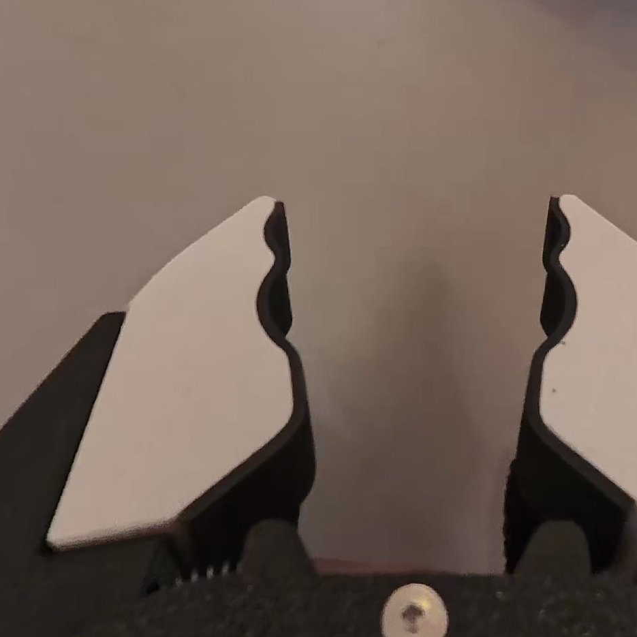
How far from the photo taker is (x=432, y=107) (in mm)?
259

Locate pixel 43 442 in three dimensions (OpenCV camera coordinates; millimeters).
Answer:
(-33, 14, 80)

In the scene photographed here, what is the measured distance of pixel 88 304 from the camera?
212 millimetres

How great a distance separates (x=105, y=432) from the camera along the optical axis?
8.0 centimetres

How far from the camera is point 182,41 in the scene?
0.889 feet

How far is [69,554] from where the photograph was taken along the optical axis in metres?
0.069

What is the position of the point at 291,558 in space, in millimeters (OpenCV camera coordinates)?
(-1, 24, 63)

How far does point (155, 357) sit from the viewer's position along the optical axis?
0.292 feet

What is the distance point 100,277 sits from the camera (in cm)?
21.6

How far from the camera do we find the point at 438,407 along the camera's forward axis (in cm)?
19.8

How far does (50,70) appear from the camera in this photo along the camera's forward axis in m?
0.258

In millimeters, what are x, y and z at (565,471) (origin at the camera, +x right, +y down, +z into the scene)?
(31, 18, 66)
